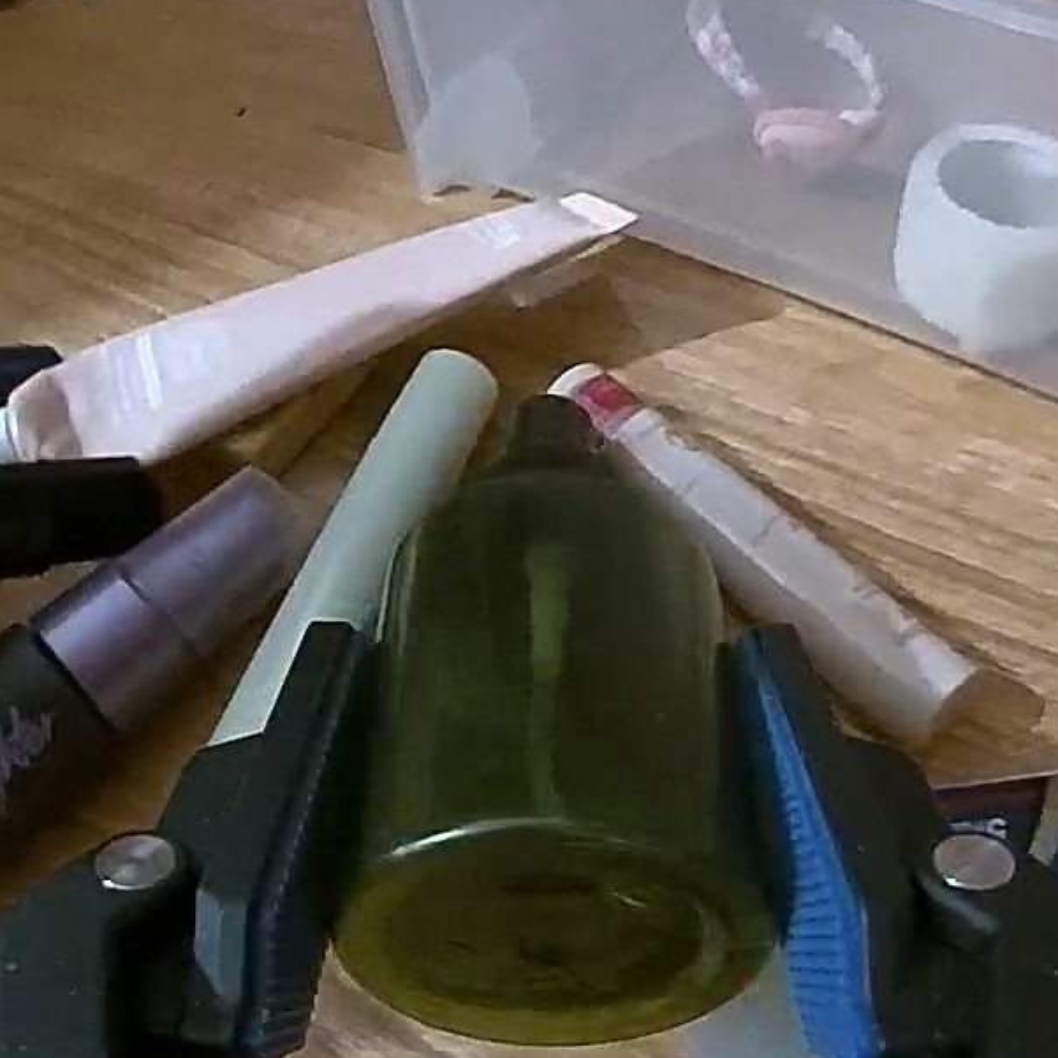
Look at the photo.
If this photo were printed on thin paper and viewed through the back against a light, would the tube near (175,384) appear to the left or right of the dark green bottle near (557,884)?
right
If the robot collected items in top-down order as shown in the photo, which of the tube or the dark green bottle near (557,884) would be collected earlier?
the tube
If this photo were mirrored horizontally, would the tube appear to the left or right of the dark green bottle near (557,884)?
right
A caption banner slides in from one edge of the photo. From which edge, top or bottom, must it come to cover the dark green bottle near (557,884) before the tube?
bottom
